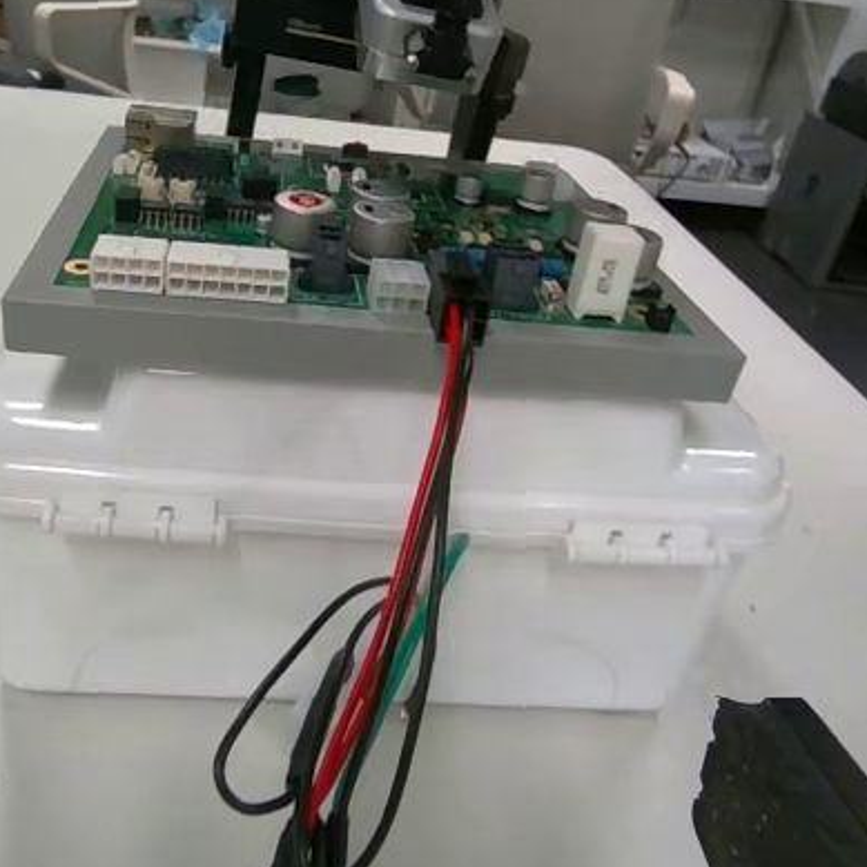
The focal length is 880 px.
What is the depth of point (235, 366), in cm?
22.0
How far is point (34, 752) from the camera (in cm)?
25.8
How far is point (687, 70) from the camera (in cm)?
290.7
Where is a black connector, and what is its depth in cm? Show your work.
Position in the image: (449, 275)
Opposite edges: (431, 297), (489, 297)
Size in pixels = 489 − 431 = 58 px
Real size ≈ 1.5 cm
Distance = focal length × real size / size in pixels = 880 × 1.5 / 58 = 22.8 cm
